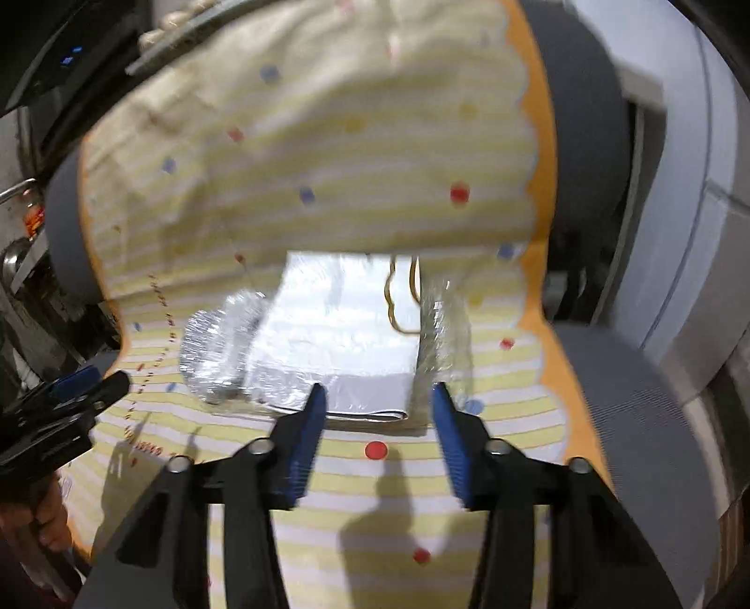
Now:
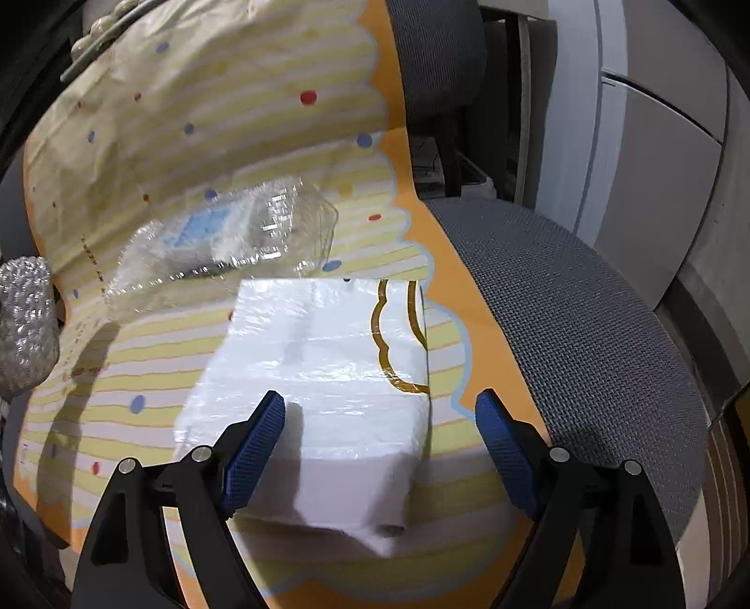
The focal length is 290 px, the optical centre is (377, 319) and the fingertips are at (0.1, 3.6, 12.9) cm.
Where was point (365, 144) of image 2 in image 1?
[506, 257]
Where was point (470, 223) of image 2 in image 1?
[599, 368]
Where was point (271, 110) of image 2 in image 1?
[415, 199]
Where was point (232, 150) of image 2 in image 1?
[360, 235]
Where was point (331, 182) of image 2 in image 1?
[463, 292]
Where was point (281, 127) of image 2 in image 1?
[424, 221]
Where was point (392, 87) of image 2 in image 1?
[546, 198]
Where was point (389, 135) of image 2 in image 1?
[530, 250]
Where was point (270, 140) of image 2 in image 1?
[408, 233]
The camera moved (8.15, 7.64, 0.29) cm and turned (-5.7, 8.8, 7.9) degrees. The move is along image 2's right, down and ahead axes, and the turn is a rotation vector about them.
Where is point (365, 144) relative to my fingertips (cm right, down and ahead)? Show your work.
Match in image 1: (506, 257)
Lens distortion: too large to triangulate
Depth by eye ≈ 24.8 cm
Right of the camera ≈ -1.2 cm
Down from the camera ≈ -17.3 cm
Offset = (right, down, depth) − fingertips = (-1.2, -17.3, 24.8) − (0.1, 3.6, 12.9) = (-1.3, -20.9, 11.9) cm
If I closed now, would that point be between the fingertips? no
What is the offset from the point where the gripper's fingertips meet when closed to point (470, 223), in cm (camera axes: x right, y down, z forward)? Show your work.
Match in image 1: (599, 368)
Lens distortion: too large to triangulate
Depth by eye ≈ 21.6 cm
Right of the camera ≈ 7.4 cm
Down from the camera ≈ -7.8 cm
Offset = (right, down, depth) − fingertips = (7.4, -7.8, 21.6) − (0.1, 3.6, 12.9) = (7.3, -11.4, 8.7) cm
If I closed now, would that point be between the fingertips? no
